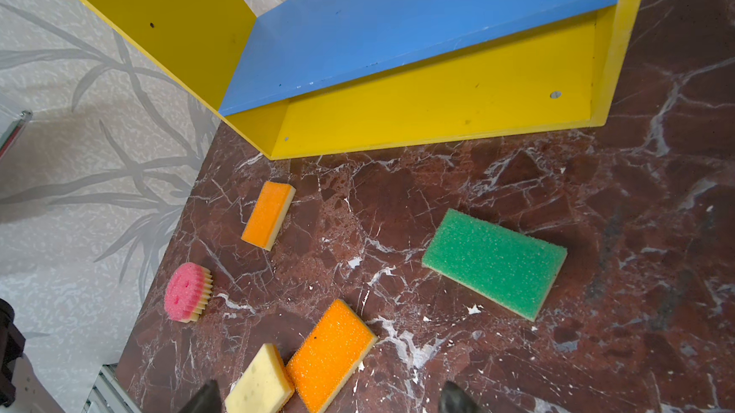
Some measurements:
From the fingertips, the distance to the green sponge at (x=507, y=264) comes to 25.7 centimeters.
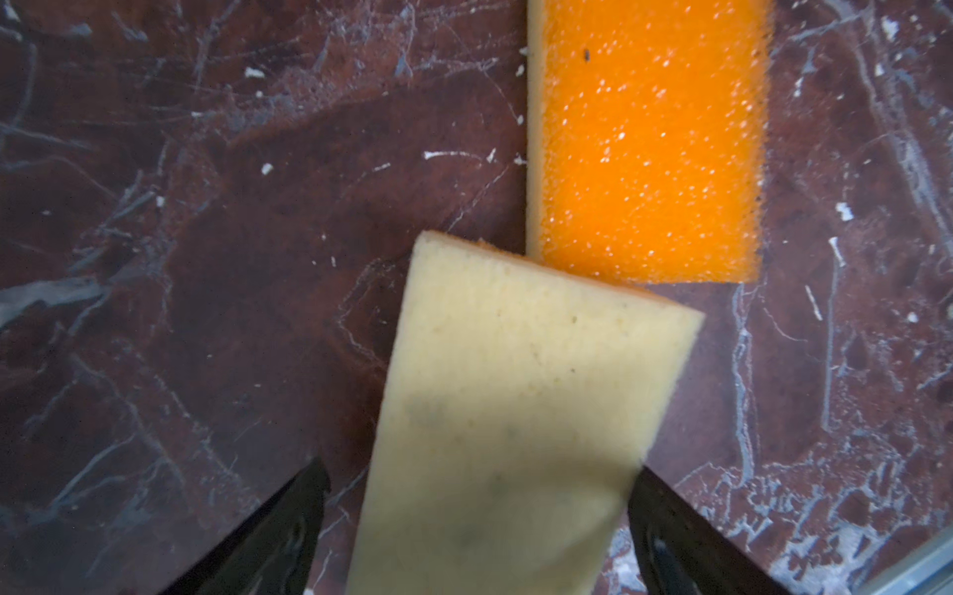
From the fingertips, the distance to the orange rectangular sponge at (x=650, y=75) comes to 12.0 centimeters.
